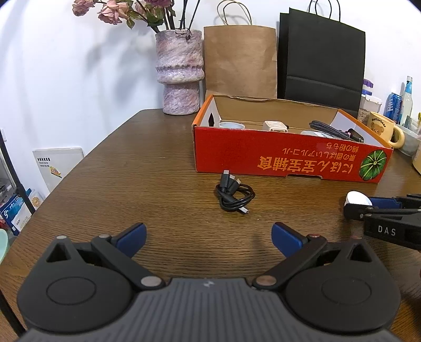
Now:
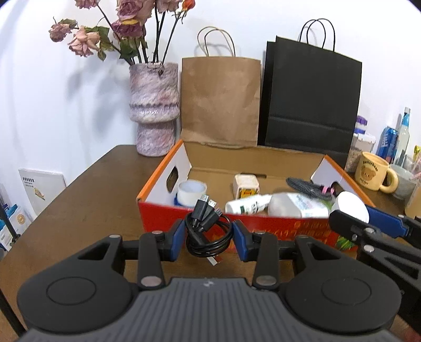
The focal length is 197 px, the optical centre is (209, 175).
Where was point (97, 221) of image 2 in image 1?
[140, 163]
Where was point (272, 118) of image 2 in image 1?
[289, 78]
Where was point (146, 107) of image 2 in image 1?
[174, 68]
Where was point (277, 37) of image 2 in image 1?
[290, 8]
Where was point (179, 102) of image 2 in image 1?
[203, 66]
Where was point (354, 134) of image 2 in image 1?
[362, 95]
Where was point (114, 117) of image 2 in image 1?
[136, 85]
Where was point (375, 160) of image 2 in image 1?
[383, 118]
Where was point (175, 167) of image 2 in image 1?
[211, 114]
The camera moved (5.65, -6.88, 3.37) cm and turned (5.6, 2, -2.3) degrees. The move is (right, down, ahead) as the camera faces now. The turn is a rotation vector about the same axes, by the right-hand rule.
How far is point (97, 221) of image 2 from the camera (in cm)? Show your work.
In image 1: (140, 163)
Lens distortion: too large to triangulate
Estimated depth ≈ 27.4 cm
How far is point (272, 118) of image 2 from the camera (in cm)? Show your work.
In image 1: (289, 78)
Lens distortion: too large to triangulate
Estimated depth ≈ 43.5 cm
